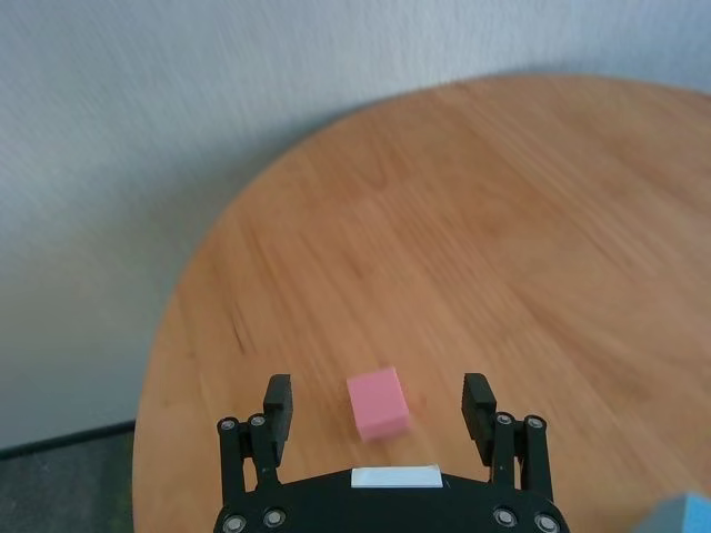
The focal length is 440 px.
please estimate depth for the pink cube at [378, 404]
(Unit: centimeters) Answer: 24.9cm
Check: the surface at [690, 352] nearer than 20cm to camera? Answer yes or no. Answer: no
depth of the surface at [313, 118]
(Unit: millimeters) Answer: 466mm
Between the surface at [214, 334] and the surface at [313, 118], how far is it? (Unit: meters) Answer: 0.261m
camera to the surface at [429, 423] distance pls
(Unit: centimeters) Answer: 27.0cm
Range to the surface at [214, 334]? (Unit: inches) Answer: 12.8in
